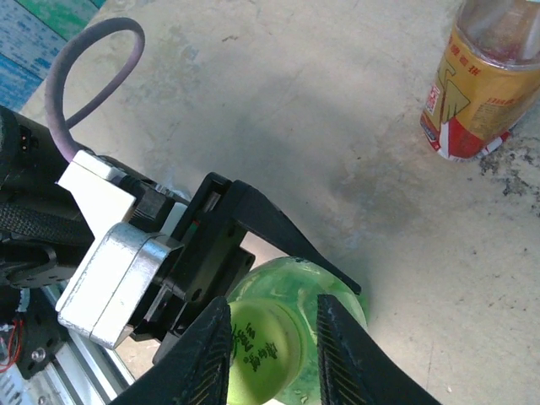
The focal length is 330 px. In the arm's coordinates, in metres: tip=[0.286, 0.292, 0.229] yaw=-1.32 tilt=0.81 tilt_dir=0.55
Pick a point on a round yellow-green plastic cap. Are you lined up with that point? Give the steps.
Round yellow-green plastic cap: at (266, 346)
Where the gripper would land, going straight down: (283, 311)
Gap right in the image ≈ -0.005 m
Gap up in the image ≈ -0.010 m
Image right, in the arm's axes = (cos(yaw), sin(yaw)) = (cos(-1.32), sin(-1.32)) = (0.248, -0.969)
Image up, in the arm's axes = (-sin(yaw), cos(yaw)) = (0.969, 0.248)
Move = gap right · image right + gap up · image up = -0.005 · (0.248, -0.969) + (-0.010) · (0.969, 0.248) = (-0.011, 0.002) m
Goal = tip + move = (0.286, 0.292) + (-0.011, 0.002) = (0.275, 0.294) m
Distance to move = √((-0.011)² + 0.002²) = 0.011 m
Lined up (within 0.02 m)? 0.011 < 0.02, so yes
